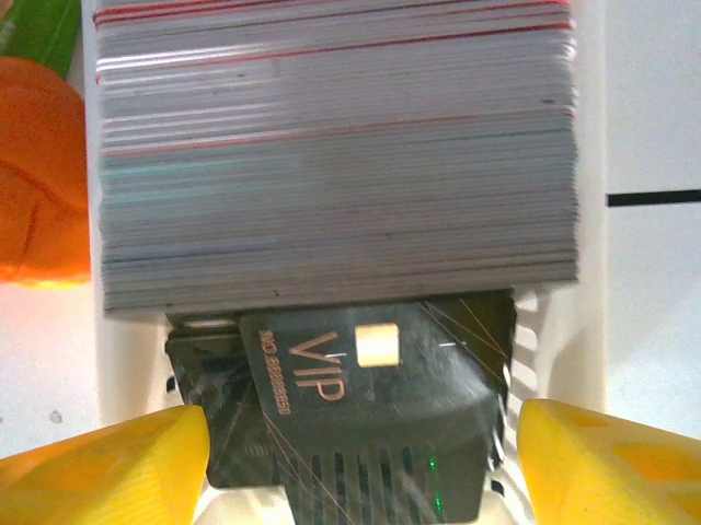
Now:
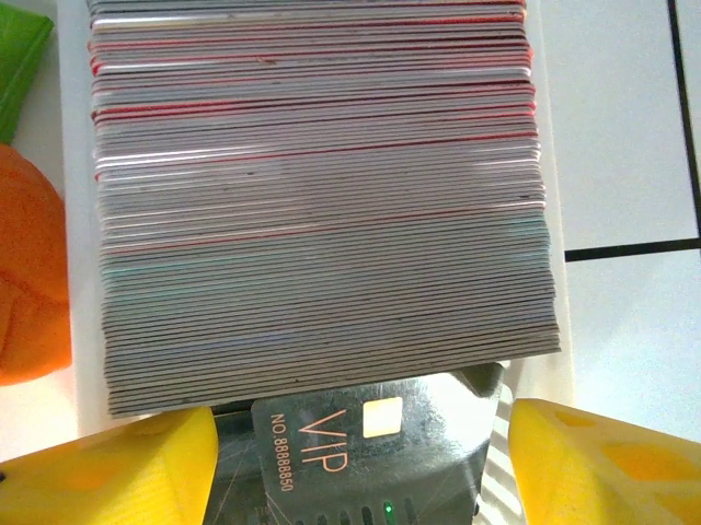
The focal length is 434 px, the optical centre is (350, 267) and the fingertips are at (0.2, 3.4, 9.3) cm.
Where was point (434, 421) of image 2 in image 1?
[435, 355]
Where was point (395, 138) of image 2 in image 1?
[397, 34]
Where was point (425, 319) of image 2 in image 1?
[420, 237]
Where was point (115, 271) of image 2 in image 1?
[111, 174]
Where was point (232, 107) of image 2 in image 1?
[225, 5]
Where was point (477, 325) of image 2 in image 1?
[479, 246]
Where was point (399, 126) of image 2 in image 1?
[401, 20]
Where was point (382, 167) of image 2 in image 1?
[380, 68]
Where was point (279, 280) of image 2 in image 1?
[264, 188]
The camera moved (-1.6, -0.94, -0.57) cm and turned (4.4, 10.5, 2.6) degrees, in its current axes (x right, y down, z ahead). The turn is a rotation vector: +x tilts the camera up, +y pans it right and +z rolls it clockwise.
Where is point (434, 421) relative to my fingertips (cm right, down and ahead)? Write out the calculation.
In image 1: (435, 355)
Lens distortion: small
With the camera's turn undone = (435, 355) rotated by (-4.4, -10.5, -2.6) degrees = (360, 386)
Disparity in x = 360 - 434 = -74 px
Pixels from centre = 360 - 350 = 10 px
Depth = (focal length * move right - pixels from centre * move ahead) / disparity = (434 * (-1.6) - 10 * (-0.57)) / (-74) = (-694.4 - (-5.7)) / (-74) = -688.7 / (-74) = 9.3 cm
Right of the camera = (x - centre x) * depth / focal length = (434 - 350) * 9.3 / 434 = 1.8 cm
Down from the camera = (y - centre y) * depth / focal length = (421 - 267) * 9.3 / 434 = 3.3 cm
From the fingertips = (right, down, depth) - fingertips = (1.8, 3.3, 9.3) - (0.2, 3.4, 9.3) = (1.6, -0.1, 0.0) cm
Between the fingers? yes
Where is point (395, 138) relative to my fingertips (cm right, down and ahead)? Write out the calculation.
In image 1: (397, 34)
Lens distortion: small
With the camera's turn undone = (397, 34) rotated by (-4.4, -10.5, -2.6) degrees = (307, 75)
Disparity in x = 307 - 395 = -88 px
Pixels from centre = 307 - 350 = -43 px
Depth = (focal length * move right - pixels from centre * move ahead) / disparity = (434 * (-1.6) - (-43) * (-0.57)) / (-88) = (-694.4 - 24.51) / (-88) = -718.91 / (-88) = 8.2 cm
Right of the camera = (x - centre x) * depth / focal length = (395 - 350) * 8.2 / 434 = 0.9 cm
Down from the camera = (y - centre y) * depth / focal length = (138 - 267) * 8.2 / 434 = -2.4 cm
From the fingertips = (right, down, depth) - fingertips = (0.9, -2.4, 8.2) - (0.2, 3.4, 9.3) = (0.7, -5.8, -1.1) cm
Between the fingers? no
